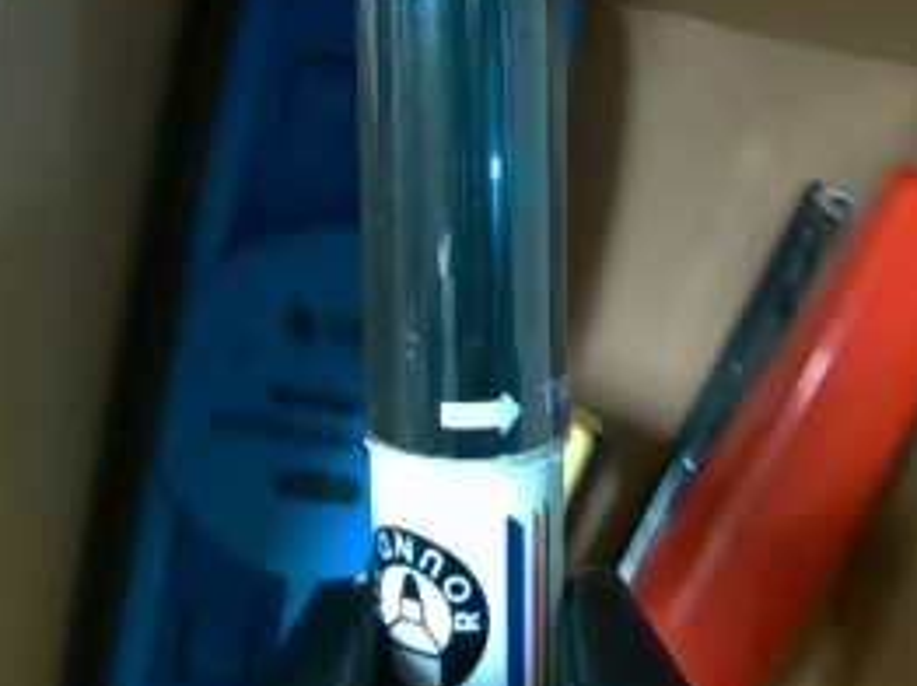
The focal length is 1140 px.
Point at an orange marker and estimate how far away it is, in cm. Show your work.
Position in the image: (796, 470)
Opposite edges: (747, 404), (882, 485)
Apparent span = √((882 - 747)² + (485 - 404)²) = 157 px
Real span ≈ 2.4 cm
Depth = focal length × real span / apparent span = 1140 × 2.4 / 157 = 17.4 cm
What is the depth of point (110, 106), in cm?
14.6
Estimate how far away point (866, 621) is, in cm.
19.4
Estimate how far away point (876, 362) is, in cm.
17.0
